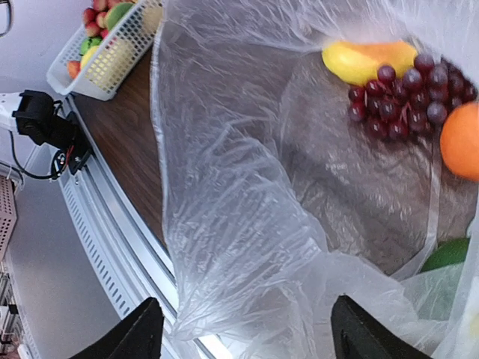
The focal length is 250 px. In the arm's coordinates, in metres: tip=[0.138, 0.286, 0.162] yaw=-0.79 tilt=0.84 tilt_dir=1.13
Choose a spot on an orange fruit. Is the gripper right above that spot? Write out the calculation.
Orange fruit: at (459, 136)
Spot straight below the gripper: (306, 286)
Error right in the image ≈ 0.160 m
Error up in the image ≈ 0.105 m
Image right, in the arm's axes = (cos(yaw), sin(yaw)) = (cos(-0.79), sin(-0.79)) = (0.704, -0.710)
Image up, in the arm's axes = (-sin(yaw), cos(yaw)) = (0.710, 0.704)
Move = error right * image right + error up * image up = 0.160 * (0.704, -0.710) + 0.105 * (0.710, 0.704) = (0.187, -0.040) m
New position = tip + move = (0.138, 0.286) + (0.187, -0.040) = (0.325, 0.246) m
Distance to move = sqrt(0.187^2 + (-0.040)^2) = 0.191 m
Lined up (within 0.02 m)? 0.191 >= 0.02, so no
